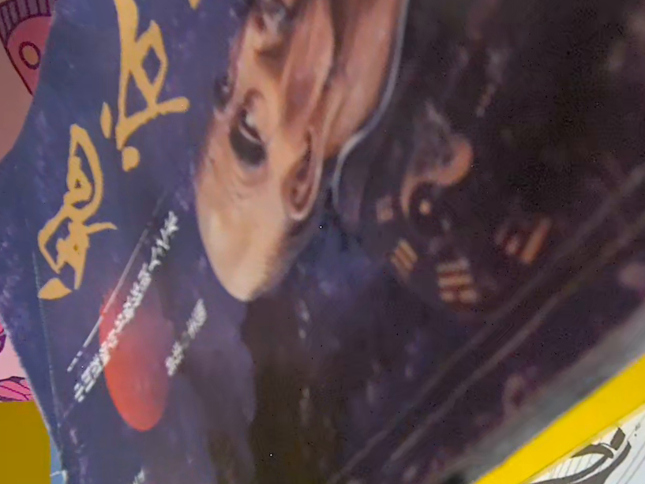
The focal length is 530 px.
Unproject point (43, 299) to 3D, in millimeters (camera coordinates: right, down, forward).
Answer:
(-74, 16, 173)

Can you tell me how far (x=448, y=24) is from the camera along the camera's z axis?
0.066 meters

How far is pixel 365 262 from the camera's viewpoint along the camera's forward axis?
7.7 cm

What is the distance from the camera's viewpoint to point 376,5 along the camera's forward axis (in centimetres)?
7.6

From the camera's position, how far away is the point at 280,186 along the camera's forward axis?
0.093m

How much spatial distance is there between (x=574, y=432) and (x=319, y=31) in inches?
8.05

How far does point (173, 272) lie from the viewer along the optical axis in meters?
0.122

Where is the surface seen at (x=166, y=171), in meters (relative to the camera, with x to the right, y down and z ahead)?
(-0.031, -0.014, 0.126)

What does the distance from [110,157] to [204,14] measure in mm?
48

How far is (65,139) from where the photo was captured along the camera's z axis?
0.543ft

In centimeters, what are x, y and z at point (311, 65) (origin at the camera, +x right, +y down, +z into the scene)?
(-0.1, -2.5, 8.6)

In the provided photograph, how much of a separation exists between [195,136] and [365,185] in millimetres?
50

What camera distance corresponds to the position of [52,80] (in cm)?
17.0

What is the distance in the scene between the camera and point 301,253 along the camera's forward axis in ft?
0.291

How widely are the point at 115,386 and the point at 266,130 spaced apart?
0.252ft

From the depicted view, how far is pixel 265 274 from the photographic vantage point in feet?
0.315

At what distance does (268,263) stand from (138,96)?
6.0 cm
